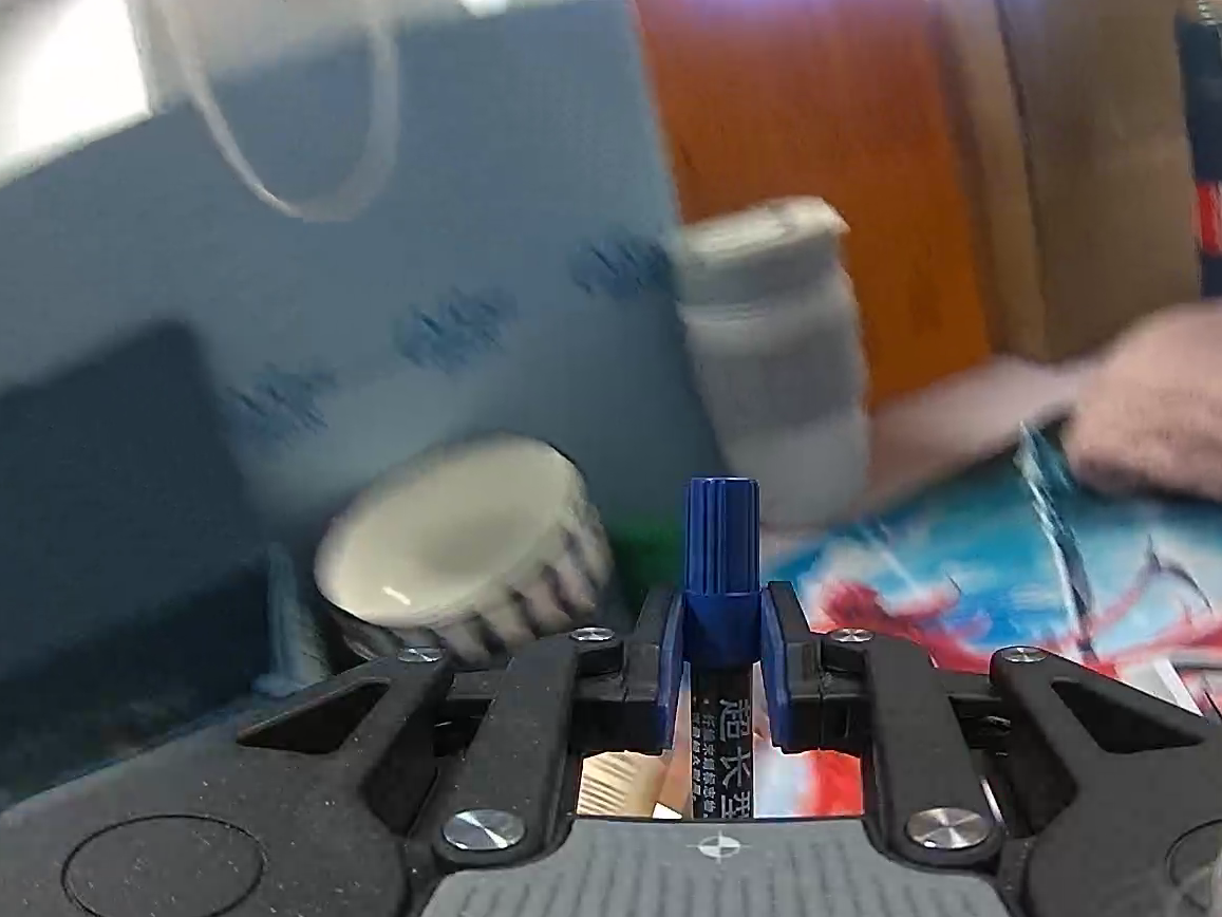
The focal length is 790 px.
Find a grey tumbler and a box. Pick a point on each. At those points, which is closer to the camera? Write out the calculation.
Grey tumbler: at (781, 367), depth: about 34.7 cm
Box: at (57, 557), depth: about 23.2 cm
Depths: 23.2 < 34.7
Closer: box
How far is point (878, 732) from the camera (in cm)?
7.2
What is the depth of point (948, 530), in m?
0.353
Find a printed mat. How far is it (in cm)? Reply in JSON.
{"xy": [1219, 610], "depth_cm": 25.0}
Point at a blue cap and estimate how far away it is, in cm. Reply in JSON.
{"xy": [719, 557], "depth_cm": 11.4}
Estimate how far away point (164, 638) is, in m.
0.253
